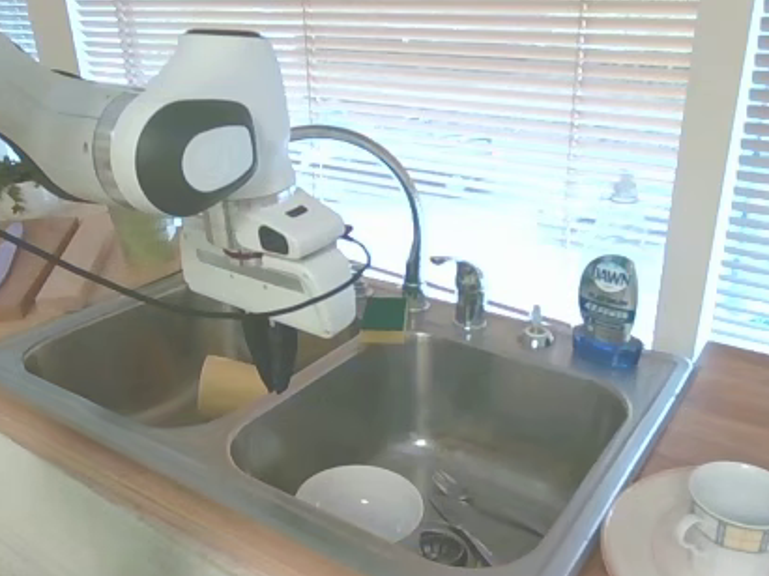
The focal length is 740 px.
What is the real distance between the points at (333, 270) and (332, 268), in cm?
0.2
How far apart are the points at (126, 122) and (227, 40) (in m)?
0.105
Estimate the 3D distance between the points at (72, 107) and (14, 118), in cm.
4.1
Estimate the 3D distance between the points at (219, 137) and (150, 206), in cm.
7.1
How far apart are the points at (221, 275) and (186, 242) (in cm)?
5.2
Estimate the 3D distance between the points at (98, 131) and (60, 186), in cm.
7.5
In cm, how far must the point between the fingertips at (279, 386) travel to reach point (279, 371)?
3.6
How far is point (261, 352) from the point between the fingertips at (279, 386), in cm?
4.6
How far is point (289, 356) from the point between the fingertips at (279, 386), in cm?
4.9
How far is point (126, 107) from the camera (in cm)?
52.7
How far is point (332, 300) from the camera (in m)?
0.633
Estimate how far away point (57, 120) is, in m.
0.555
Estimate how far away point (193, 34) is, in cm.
56.6
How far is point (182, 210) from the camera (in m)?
0.541
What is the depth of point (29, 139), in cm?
55.5
